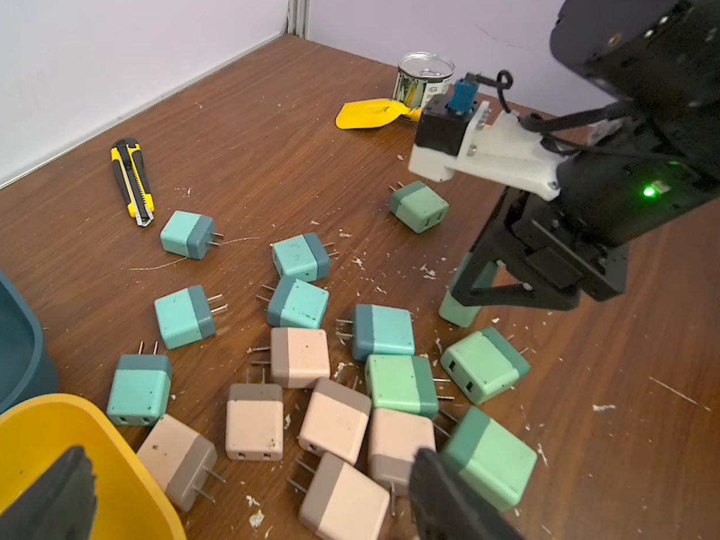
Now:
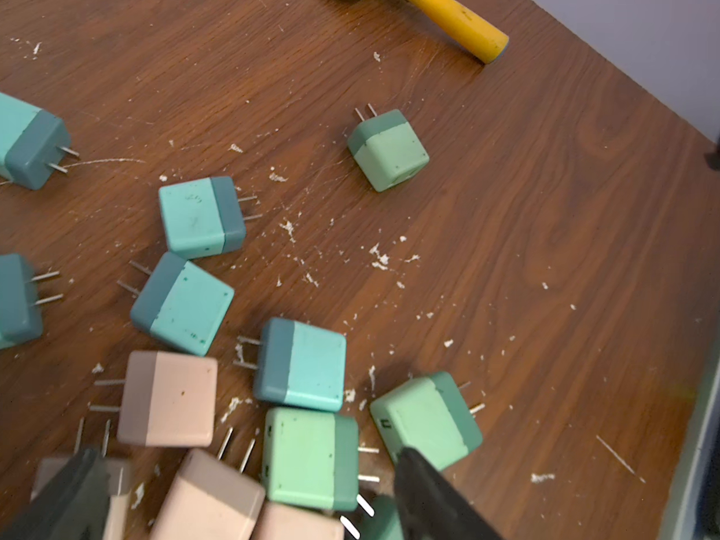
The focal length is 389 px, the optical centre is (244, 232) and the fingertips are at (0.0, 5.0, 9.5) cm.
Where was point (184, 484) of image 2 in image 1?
[318, 394]
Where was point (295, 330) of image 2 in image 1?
[373, 308]
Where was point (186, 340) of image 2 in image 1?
[303, 319]
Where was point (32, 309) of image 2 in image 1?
[211, 314]
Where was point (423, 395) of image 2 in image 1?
[475, 340]
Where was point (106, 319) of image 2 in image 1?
[250, 323]
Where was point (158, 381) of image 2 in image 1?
[291, 340]
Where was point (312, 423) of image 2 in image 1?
[395, 359]
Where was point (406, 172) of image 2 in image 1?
[433, 215]
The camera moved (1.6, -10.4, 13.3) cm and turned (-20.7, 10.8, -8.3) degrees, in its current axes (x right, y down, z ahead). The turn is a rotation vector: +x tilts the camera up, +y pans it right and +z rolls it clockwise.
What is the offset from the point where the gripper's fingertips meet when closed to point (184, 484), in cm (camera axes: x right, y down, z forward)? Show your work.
In image 1: (318, 394)
Lens distortion: small
With the camera's turn undone = (318, 394) rotated by (20.7, -10.8, 8.3) degrees = (228, 247)
Parallax in y = 247 - 484 = -237 px
Pixels from centre = 247 - 232 = 15 px
Depth = (focal length * move down - pixels from centre * move ahead) / parallax = (389 * (-10.4) - 15 * 13.3) / (-237) = (-4045.6 - 199.5) / (-237) = -4245.1 / (-237) = 17.9 cm
Right of the camera ≈ -2.7 cm
Down from the camera ≈ 10.7 cm
From the fingertips = (right, down, depth) - fingertips = (-2.7, 10.7, 17.9) - (0.0, 5.0, 9.5) = (-2.7, 5.7, 8.4) cm
Would the fingertips close on that exact spot? no
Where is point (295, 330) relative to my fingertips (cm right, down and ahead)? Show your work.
In image 1: (373, 308)
Lens distortion: small
With the camera's turn undone = (373, 308) rotated by (20.7, -10.8, 8.3) degrees = (293, 178)
Parallax in y = 178 - 330 = -152 px
Pixels from centre = 178 - 232 = -54 px
Depth = (focal length * move down - pixels from centre * move ahead) / parallax = (389 * (-10.4) - (-54) * 13.3) / (-152) = (-4045.6 - (-718.2)) / (-152) = -3327.4 / (-152) = 21.9 cm
Right of the camera ≈ 2.9 cm
Down from the camera ≈ 5.1 cm
From the fingertips = (right, down, depth) - fingertips = (2.9, 5.1, 21.9) - (0.0, 5.0, 9.5) = (2.9, 0.1, 12.4) cm
Would the fingertips close on that exact spot? no
